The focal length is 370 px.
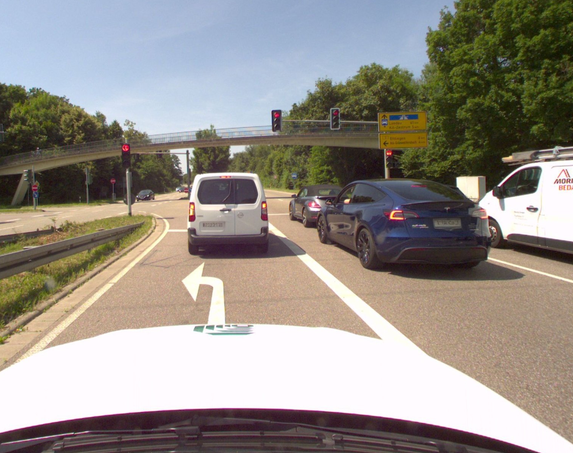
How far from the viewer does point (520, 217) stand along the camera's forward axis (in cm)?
869

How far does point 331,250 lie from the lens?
29.0ft

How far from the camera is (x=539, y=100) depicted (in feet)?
65.3

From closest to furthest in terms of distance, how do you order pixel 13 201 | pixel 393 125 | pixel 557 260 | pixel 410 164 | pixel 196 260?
1. pixel 196 260
2. pixel 557 260
3. pixel 393 125
4. pixel 410 164
5. pixel 13 201

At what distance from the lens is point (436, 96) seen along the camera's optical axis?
26.0 meters

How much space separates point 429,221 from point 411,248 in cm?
50

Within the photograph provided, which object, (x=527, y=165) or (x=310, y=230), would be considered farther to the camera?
(x=310, y=230)

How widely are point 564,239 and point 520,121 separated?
61.1 feet

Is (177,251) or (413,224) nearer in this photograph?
(413,224)

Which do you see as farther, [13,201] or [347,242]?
[13,201]

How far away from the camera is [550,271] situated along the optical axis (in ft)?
23.4

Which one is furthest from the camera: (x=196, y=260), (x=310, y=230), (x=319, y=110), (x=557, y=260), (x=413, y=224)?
(x=319, y=110)

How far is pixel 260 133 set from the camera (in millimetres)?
36581

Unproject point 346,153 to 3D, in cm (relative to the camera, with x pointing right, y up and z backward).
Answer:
(636, 814, -4273)

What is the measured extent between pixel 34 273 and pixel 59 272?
38cm

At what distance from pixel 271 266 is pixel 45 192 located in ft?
172

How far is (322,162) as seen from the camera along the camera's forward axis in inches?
1931

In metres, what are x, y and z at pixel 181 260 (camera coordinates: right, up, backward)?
(-2.18, -0.68, -7.40)

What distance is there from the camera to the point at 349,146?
1447 inches

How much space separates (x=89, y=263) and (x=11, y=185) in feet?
184

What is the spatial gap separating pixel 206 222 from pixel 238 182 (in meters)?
1.09

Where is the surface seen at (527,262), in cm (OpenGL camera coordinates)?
(430, -60, -785)

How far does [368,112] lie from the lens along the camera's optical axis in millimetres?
37993
